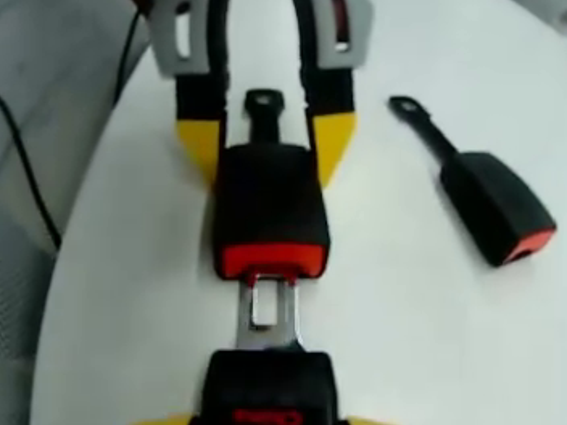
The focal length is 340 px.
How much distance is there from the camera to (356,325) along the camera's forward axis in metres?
0.145

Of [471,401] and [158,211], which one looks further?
[158,211]

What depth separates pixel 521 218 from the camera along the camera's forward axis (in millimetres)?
153

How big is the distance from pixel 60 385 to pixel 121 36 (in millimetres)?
335

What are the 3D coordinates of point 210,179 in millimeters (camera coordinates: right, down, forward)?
(-38, -18, 174)

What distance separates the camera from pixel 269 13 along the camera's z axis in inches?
14.84

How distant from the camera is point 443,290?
15.8 centimetres

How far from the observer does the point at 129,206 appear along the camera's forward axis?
0.179 meters

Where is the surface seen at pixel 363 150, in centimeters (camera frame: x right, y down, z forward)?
(5.2, -4.1, 21.7)

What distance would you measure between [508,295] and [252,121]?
19.1cm

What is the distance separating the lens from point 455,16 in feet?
1.630

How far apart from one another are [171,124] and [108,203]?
7.5 cm

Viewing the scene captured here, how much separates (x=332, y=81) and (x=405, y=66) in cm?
21.2

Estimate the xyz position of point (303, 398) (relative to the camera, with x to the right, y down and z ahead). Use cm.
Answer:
(0.8, 6.3, 10.5)

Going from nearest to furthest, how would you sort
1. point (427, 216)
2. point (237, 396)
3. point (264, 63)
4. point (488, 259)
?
point (237, 396)
point (488, 259)
point (427, 216)
point (264, 63)

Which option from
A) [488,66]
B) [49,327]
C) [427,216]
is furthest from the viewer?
[488,66]

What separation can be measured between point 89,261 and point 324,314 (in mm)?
122

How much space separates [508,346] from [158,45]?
220 millimetres

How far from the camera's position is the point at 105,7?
271 mm

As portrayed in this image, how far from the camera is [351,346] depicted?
0.139 m

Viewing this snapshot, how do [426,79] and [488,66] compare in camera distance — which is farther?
[488,66]

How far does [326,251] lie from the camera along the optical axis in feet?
0.458
